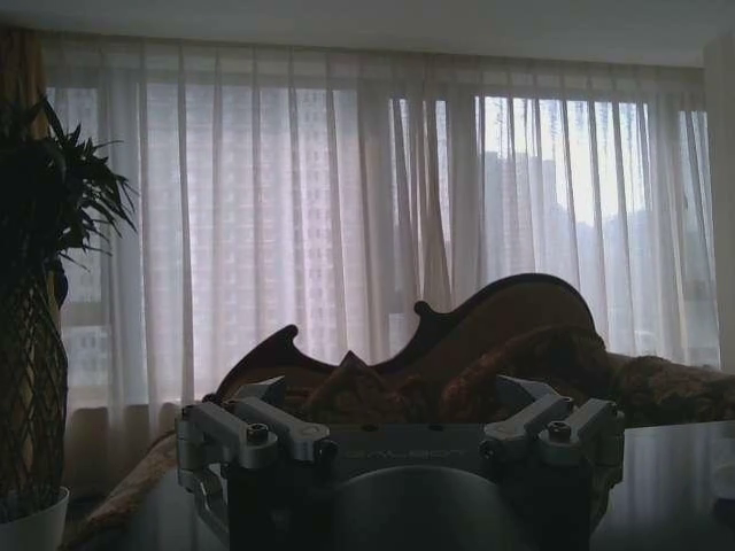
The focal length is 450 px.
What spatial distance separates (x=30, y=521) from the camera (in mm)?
1440

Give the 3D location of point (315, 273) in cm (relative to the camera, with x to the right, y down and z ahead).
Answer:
(-29.1, -2.7, 244.5)

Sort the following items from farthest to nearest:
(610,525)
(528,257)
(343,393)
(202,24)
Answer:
(528,257)
(202,24)
(343,393)
(610,525)

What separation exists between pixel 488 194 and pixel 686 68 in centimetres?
160.5

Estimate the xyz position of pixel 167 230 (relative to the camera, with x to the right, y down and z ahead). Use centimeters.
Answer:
(-104.4, -25.1, 232.7)

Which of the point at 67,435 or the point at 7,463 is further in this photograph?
the point at 67,435

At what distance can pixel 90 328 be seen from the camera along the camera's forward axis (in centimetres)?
229.9

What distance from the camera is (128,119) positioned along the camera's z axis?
2320 millimetres

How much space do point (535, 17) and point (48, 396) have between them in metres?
2.556

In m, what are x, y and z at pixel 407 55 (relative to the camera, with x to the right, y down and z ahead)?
(0.217, -1.271, 2.564)

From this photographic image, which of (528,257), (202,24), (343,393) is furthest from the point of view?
(528,257)

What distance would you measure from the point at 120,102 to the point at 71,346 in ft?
4.175

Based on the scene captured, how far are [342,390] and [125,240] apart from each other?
1.506 metres

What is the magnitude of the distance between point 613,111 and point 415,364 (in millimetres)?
2128

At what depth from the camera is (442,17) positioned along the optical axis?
81.47 inches

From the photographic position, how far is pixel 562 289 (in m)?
1.987

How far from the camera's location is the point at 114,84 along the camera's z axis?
91.10 inches

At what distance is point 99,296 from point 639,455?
2.458 metres

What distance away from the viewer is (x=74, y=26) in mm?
2118

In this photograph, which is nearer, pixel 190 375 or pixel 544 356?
pixel 544 356

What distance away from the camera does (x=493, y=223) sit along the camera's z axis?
2.643 meters

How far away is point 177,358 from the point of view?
231.7 centimetres
